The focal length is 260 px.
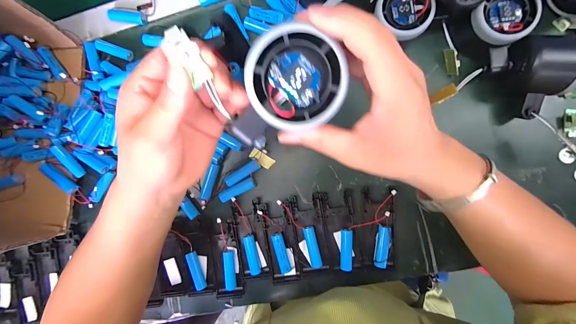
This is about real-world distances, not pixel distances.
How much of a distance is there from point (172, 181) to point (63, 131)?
279mm

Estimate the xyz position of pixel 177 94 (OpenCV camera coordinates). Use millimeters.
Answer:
(-63, -38, 147)

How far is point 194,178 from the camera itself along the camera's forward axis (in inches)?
8.07

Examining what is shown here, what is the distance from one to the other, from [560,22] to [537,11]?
0.08 meters

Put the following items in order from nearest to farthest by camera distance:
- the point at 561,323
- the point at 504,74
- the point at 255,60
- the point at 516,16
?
the point at 255,60 < the point at 561,323 < the point at 516,16 < the point at 504,74

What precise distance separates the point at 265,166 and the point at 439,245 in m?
0.24

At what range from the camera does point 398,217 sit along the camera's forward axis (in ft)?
1.05

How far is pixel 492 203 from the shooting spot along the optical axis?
0.728ft

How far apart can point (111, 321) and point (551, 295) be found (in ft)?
1.24

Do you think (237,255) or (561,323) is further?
(237,255)

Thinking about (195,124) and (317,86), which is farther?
(195,124)

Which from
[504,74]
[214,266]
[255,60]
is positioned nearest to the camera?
[255,60]

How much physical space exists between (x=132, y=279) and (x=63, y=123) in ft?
0.81

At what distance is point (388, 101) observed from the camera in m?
0.14

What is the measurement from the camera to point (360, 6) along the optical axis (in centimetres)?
30.9

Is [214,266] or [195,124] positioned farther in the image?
[214,266]

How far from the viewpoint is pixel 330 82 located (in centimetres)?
14.8

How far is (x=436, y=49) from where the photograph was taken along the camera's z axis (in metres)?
0.31

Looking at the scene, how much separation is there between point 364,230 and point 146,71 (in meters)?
0.29

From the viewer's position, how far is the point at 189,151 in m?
0.20

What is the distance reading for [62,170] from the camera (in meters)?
0.34

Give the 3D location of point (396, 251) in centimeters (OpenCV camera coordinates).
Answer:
(13.4, 11.1, 32.3)

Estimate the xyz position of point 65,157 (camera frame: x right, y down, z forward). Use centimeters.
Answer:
(-30.3, -0.6, 34.8)
